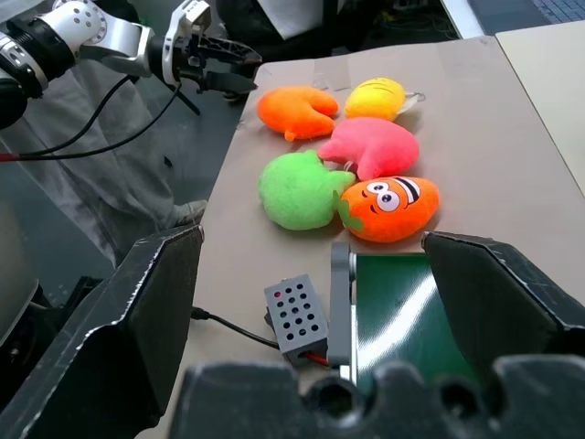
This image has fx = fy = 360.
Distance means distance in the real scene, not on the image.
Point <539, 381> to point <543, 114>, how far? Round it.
It's about 0.47 m.

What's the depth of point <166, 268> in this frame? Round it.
Roughly 0.07 m.

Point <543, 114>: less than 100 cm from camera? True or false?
True.

